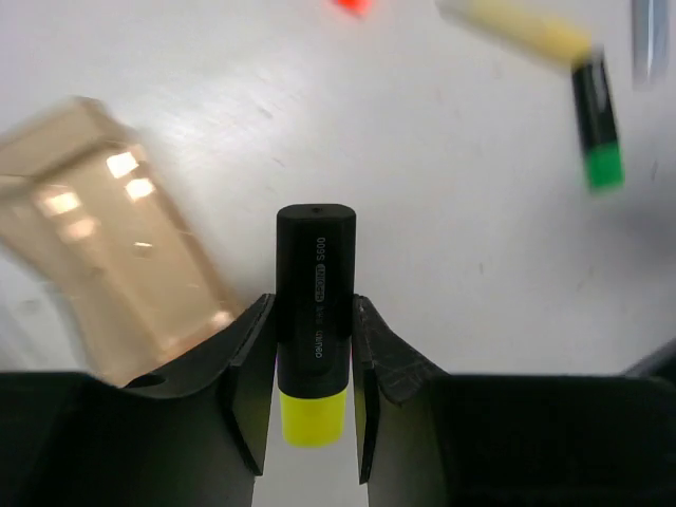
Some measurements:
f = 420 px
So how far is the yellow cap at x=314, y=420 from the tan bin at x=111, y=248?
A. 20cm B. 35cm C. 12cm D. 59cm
A
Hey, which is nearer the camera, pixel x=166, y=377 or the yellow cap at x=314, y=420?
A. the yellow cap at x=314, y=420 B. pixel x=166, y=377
B
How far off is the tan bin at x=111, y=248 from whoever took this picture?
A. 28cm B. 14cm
A
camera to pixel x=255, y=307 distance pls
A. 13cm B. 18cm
A
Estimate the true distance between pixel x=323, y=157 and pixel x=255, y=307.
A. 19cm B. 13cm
A
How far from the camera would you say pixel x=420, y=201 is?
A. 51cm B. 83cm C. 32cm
C
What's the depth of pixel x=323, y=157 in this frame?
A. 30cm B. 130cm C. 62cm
A
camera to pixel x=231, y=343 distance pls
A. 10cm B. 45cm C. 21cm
A
